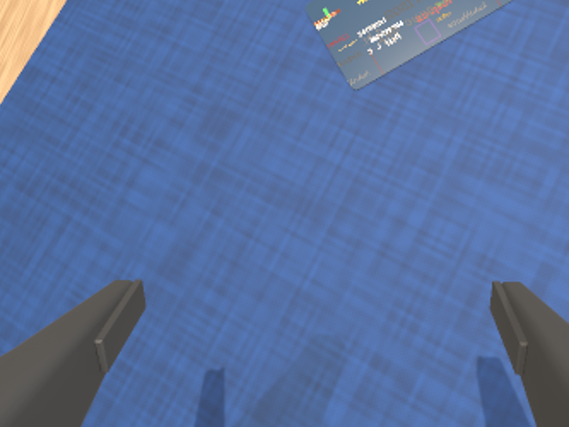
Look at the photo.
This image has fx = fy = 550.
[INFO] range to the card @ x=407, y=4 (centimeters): 25.0
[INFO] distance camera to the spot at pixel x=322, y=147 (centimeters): 25.1
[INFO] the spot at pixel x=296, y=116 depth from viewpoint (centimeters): 25.7
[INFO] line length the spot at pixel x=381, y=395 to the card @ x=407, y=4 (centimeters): 17.4
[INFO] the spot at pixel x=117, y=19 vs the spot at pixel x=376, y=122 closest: spot at pixel x=376, y=122
